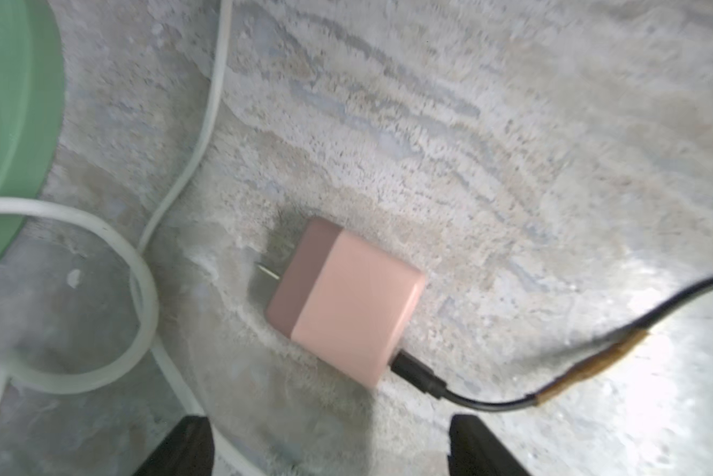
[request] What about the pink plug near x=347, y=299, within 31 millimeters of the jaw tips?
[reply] no
